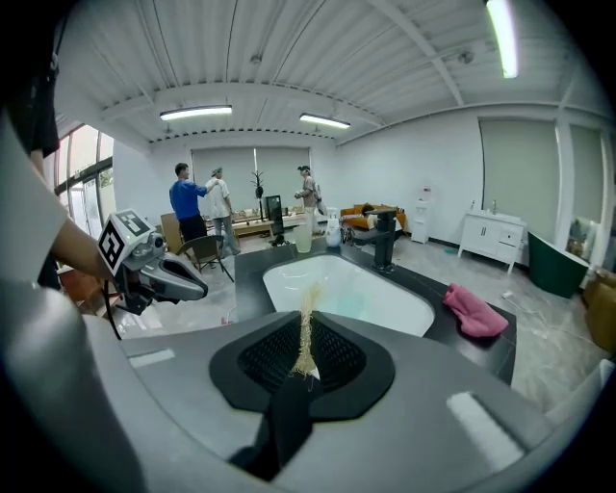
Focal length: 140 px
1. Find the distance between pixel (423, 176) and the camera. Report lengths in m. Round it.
about 2.5m
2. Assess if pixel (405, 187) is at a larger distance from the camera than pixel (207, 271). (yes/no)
yes
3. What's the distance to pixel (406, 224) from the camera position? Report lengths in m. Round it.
about 3.1m
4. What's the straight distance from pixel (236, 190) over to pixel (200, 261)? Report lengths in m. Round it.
about 2.9m
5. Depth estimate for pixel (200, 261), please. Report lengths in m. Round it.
about 1.4m
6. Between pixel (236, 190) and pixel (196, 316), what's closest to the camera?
pixel (196, 316)
